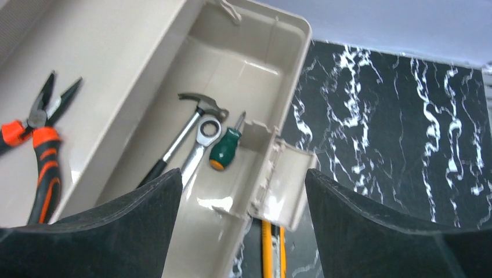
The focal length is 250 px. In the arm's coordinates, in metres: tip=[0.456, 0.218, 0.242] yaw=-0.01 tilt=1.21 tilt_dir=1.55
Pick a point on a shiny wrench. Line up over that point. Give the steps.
Shiny wrench: at (205, 140)
Where the gripper would land: (232, 204)
Offset right in the picture ≈ -0.040 m
Offset up in the picture ≈ 0.092 m
Picture right, in the arm's axes = (cos(yaw), sin(yaw)) = (cos(-0.01), sin(-0.01)) = (1.000, -0.010)
Picture up, in the arm's axes = (-sin(yaw), cos(yaw)) = (0.010, 1.000)
Move = offset right * picture right + offset up * picture up = -0.040 * (1.000, -0.010) + 0.092 * (0.010, 1.000) = (-0.039, 0.092) m
New position = tip + move = (0.456, 0.218) + (-0.039, 0.092) = (0.417, 0.310) m
Distance to move = sqrt((-0.039)^2 + 0.092^2) = 0.100 m
Already lined up (within 0.02 m)? 0.100 >= 0.02, so no
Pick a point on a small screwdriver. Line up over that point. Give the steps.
Small screwdriver: at (223, 153)
Where the gripper would land: (232, 204)
Offset right in the picture ≈ -0.014 m
Offset up in the picture ≈ 0.067 m
Picture right, in the arm's axes = (cos(yaw), sin(yaw)) = (cos(-0.01), sin(-0.01)) = (1.000, -0.010)
Picture up, in the arm's axes = (-sin(yaw), cos(yaw)) = (0.010, 1.000)
Move = offset right * picture right + offset up * picture up = -0.014 * (1.000, -0.010) + 0.067 * (0.010, 1.000) = (-0.013, 0.067) m
New position = tip + move = (0.456, 0.218) + (-0.013, 0.067) = (0.443, 0.285) m
Distance to move = sqrt((-0.013)^2 + 0.067^2) = 0.068 m
Already lined up (within 0.02 m)? 0.068 >= 0.02, so no
